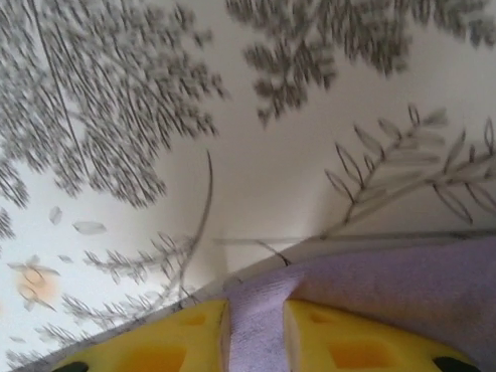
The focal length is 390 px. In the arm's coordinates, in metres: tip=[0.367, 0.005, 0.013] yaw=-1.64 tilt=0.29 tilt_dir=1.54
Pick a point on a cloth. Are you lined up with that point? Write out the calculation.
Cloth: at (491, 297)
Spot straight below the gripper: (259, 316)
Gap right in the image ≈ 0.045 m
Gap up in the image ≈ 0.020 m
Image right, in the arm's axes = (cos(yaw), sin(yaw)) = (cos(-1.64), sin(-1.64)) = (-0.069, -0.998)
Image up, in the arm's axes = (-sin(yaw), cos(yaw)) = (0.998, -0.069)
Move = gap right × image right + gap up × image up = 0.045 × (-0.069, -0.998) + 0.020 × (0.998, -0.069) = (0.017, -0.046) m
Goal = tip + move = (0.367, 0.005) + (0.017, -0.046) = (0.384, -0.041) m
Length of the move = √(0.017² + (-0.046)²) = 0.049 m
Lined up (within 0.02 m)? 0.049 ≥ 0.02, so no
